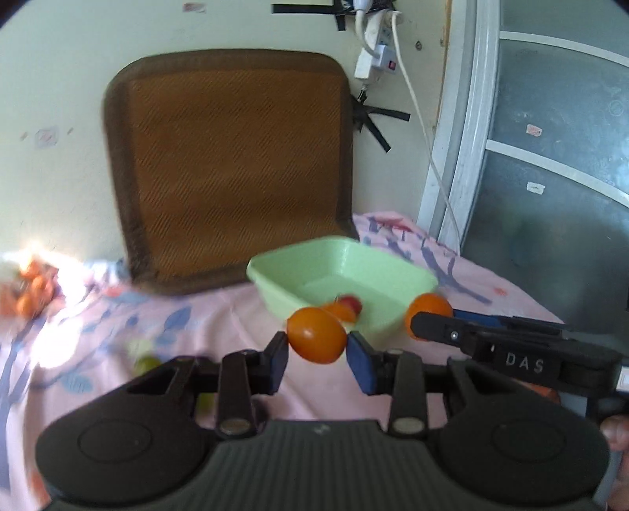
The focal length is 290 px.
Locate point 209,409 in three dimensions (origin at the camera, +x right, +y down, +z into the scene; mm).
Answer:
(-79, 99, 182)

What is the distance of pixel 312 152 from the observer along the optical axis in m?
0.424

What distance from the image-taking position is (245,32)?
296 mm

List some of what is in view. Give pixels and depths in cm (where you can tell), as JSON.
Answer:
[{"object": "brown woven seat cushion", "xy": [236, 157], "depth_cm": 36.6}, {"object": "blurred green fruit", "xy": [146, 364]}, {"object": "smooth orange tomato-like fruit", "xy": [317, 335], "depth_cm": 13.5}]

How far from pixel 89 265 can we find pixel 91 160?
0.463 ft

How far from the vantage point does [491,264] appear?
0.559 metres

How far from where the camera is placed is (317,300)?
0.343m

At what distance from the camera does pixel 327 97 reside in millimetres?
394

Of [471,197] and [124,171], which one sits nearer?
[124,171]

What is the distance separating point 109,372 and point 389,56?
53.3 centimetres

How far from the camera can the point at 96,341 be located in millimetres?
223

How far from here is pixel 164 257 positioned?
36.6 cm

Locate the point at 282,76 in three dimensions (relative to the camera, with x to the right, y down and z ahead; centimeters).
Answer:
(-5.4, -27.0, 34.3)

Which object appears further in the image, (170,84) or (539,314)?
(539,314)

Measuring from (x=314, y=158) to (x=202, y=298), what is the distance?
26.4 centimetres

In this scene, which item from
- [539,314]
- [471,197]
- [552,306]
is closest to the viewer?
[539,314]

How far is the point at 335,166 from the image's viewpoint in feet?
1.506

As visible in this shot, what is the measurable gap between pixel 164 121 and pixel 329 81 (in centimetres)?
24.7
